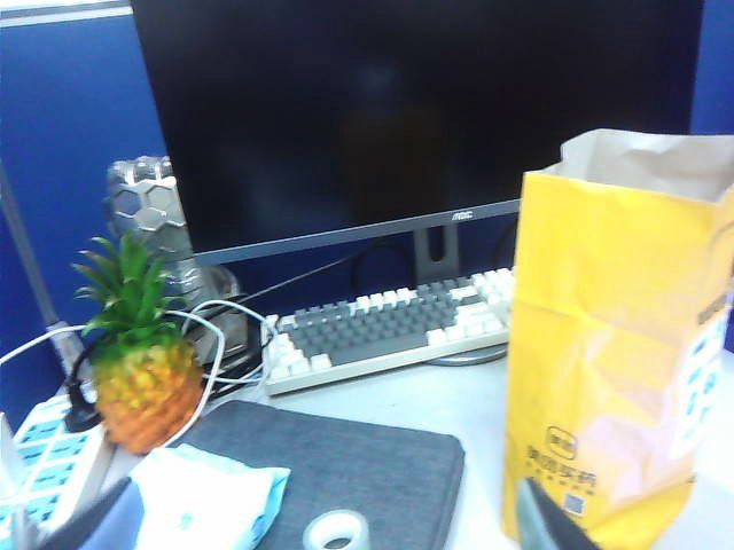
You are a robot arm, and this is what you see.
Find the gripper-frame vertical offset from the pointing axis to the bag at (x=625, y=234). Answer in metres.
Shift 0.028 metres down.

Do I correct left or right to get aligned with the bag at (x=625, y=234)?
From what I can see, right.

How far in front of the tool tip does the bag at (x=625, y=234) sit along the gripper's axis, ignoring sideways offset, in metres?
0.174 metres in the pointing direction.

